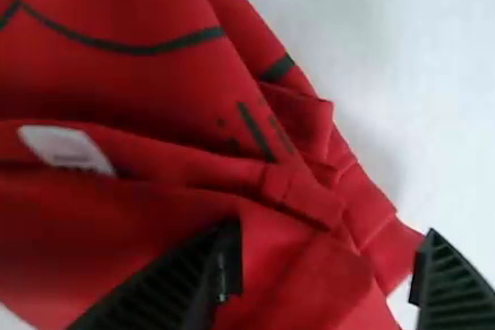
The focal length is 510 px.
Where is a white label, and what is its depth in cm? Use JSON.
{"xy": [66, 150], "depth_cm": 13.2}
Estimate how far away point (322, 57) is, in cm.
15.8
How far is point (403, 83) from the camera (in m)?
0.163
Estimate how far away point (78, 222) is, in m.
0.135
